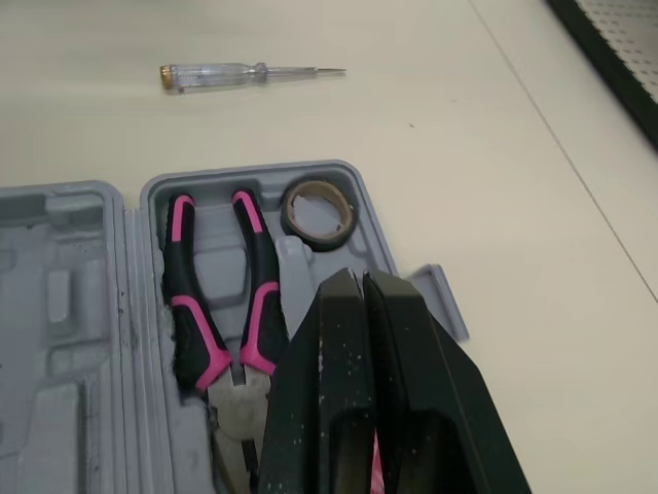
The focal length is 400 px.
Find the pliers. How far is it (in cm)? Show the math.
Location: (202, 357)
Opposite edges: (175, 347), (286, 333)
Size in pixels = sqrt((286 - 175)^2 + (347 - 333)^2) = 112 px
Physical size ≈ 4.7 cm
Distance = focal length * physical size / size in pixels = 400 * 4.7 / 112 = 16.8 cm
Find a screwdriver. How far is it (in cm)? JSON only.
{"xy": [179, 77], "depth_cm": 25.6}
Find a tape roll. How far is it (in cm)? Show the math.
Location: (323, 242)
Opposite edges: (284, 193), (350, 234)
Size in pixels = sqrt((350 - 284)^2 + (234 - 193)^2) = 78 px
Physical size ≈ 4.2 cm
Distance = focal length * physical size / size in pixels = 400 * 4.2 / 78 = 21.5 cm
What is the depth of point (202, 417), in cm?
15.9
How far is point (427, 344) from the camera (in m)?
0.066
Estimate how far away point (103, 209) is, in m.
0.190
